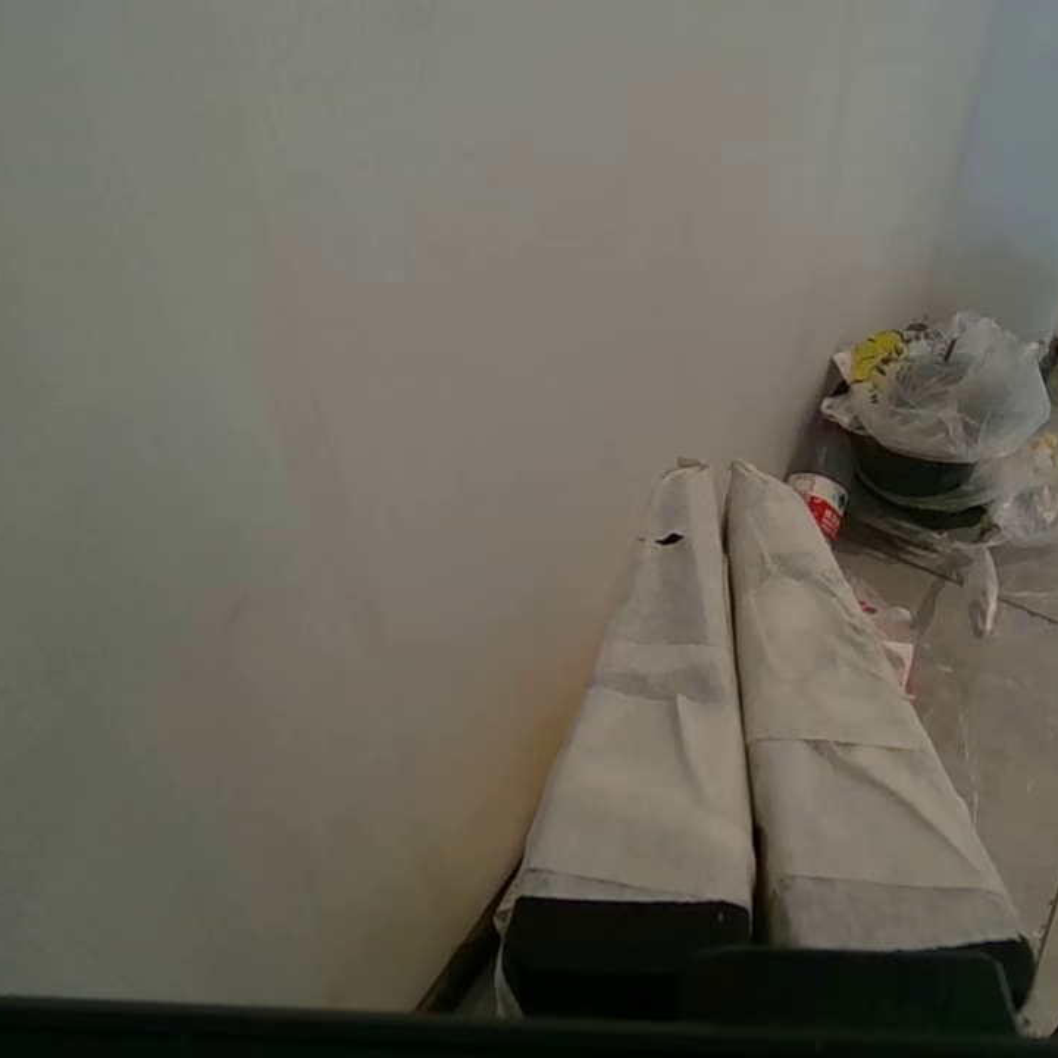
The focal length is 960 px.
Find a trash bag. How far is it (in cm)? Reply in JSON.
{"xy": [951, 401], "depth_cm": 89.2}
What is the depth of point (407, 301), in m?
0.377
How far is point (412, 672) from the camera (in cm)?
49.3
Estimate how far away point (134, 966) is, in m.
0.391
